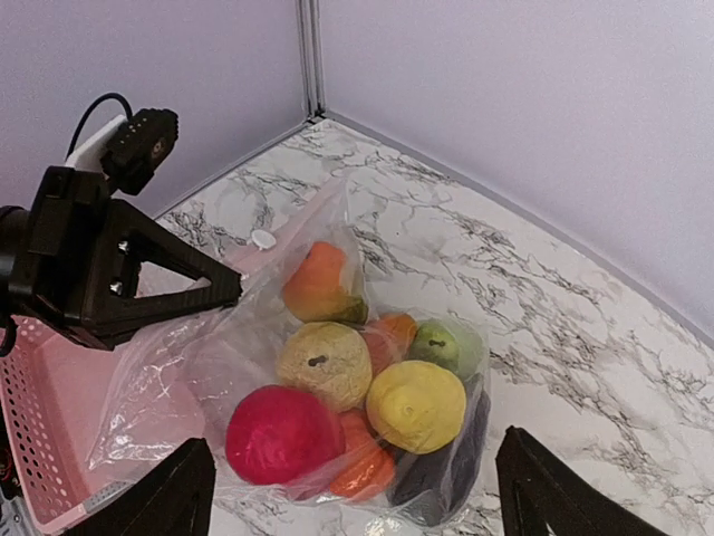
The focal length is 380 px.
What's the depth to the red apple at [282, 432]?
0.195 m.

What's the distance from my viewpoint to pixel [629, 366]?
0.379 m.

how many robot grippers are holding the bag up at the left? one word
One

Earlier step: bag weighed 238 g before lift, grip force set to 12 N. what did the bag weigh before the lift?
It weighed 238 g before the lift.

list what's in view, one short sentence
A black robot gripper, a clear plastic bag of mixed fruit or veg, a pinkish-red basket, a marbled tabletop and pale walls, with dark gripper fingers at the bottom edge.

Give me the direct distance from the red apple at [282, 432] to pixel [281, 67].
0.682 m.

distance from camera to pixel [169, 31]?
0.467 m.

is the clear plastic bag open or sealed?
open

